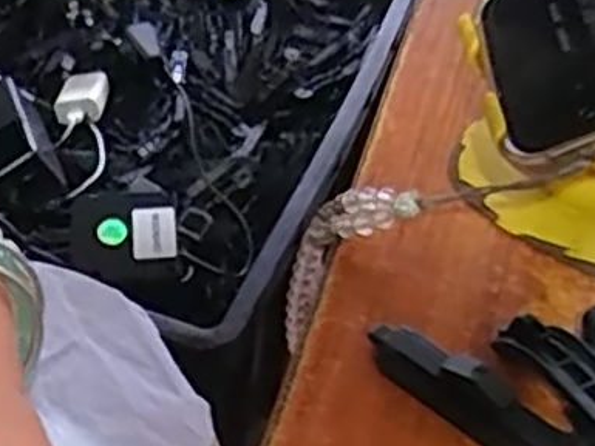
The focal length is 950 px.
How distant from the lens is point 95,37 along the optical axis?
89.8 centimetres

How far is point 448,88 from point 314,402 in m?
0.163

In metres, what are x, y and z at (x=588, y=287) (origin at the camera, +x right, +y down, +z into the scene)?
(0.097, 0.022, 0.321)

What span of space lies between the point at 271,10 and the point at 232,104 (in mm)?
148

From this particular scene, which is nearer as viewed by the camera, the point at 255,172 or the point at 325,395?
the point at 325,395

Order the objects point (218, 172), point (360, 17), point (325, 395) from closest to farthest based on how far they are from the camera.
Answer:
point (325, 395) → point (218, 172) → point (360, 17)

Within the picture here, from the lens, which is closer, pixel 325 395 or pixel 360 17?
pixel 325 395

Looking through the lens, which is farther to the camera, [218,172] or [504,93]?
[218,172]

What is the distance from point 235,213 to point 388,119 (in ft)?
1.395

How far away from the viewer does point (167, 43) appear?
37.31 inches

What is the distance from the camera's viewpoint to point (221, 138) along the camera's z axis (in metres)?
0.854

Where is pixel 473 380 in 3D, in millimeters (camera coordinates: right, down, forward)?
(51, 46, 274)

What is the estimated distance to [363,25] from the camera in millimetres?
981

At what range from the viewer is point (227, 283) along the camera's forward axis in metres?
0.738

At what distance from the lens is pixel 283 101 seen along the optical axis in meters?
0.896

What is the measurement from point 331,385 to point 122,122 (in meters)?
0.606

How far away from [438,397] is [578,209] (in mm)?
100

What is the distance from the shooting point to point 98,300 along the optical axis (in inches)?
14.58

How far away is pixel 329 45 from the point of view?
945 mm

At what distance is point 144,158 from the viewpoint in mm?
835

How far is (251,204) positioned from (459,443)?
526mm

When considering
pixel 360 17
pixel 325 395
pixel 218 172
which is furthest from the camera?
pixel 360 17

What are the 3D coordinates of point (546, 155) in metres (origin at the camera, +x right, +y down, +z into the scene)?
(0.074, -0.020, 0.288)
